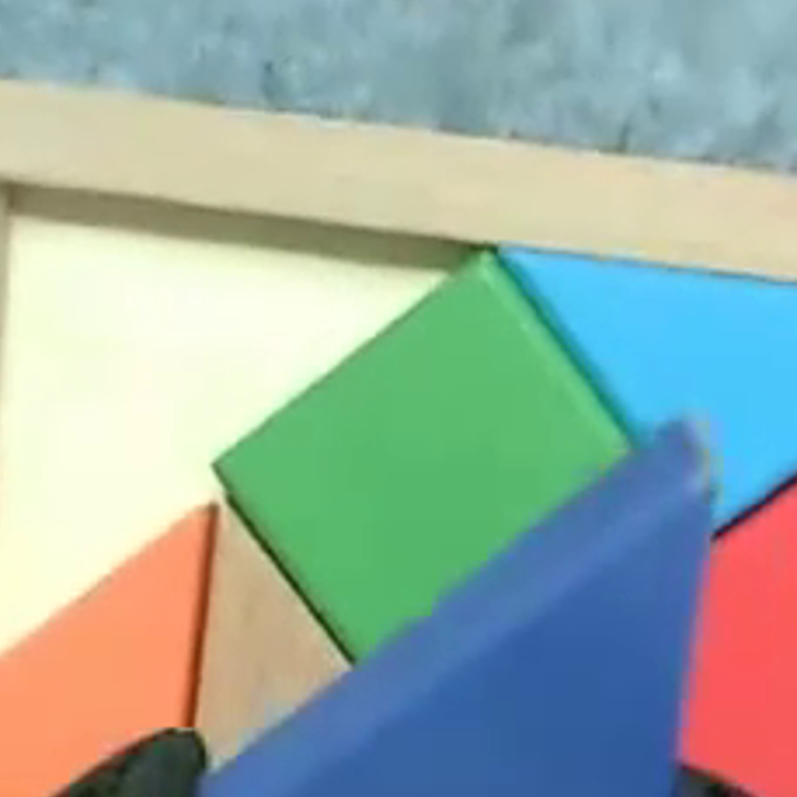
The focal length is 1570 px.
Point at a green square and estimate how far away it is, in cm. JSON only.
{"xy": [457, 426], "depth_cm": 15.2}
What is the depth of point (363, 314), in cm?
16.0
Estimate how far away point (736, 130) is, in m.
0.155
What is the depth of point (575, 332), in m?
0.150
